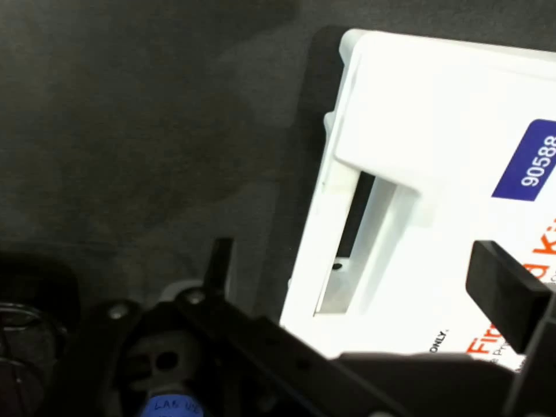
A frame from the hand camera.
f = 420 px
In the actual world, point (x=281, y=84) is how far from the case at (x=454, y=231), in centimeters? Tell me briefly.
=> Approximately 11.6cm.
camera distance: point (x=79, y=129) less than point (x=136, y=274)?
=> Yes
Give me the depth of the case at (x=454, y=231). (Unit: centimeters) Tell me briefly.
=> Depth: 20.7cm.
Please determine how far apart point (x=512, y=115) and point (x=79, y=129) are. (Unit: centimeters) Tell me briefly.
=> About 21.2cm apart.
